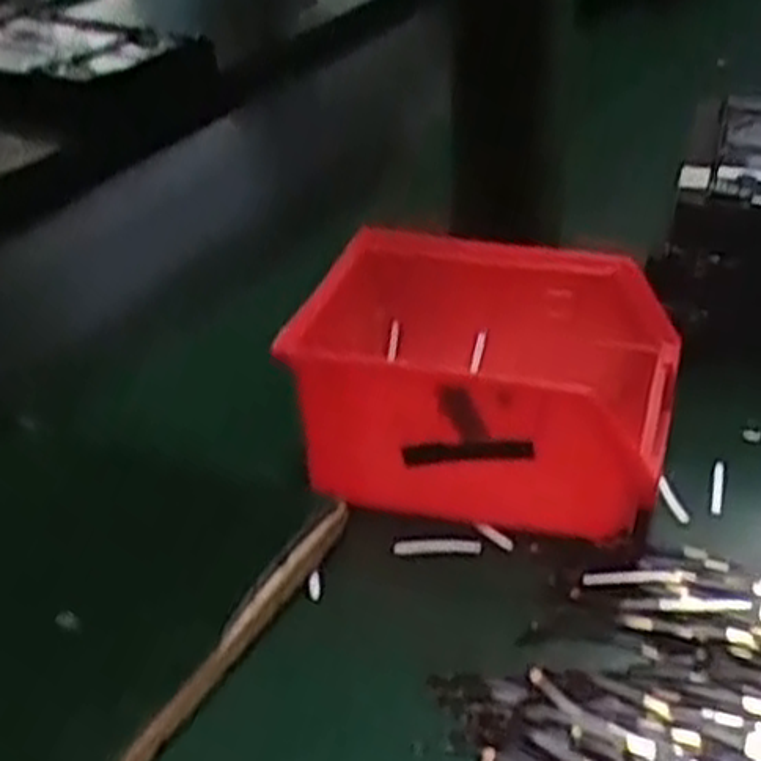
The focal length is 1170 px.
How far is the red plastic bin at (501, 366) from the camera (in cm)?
45.9
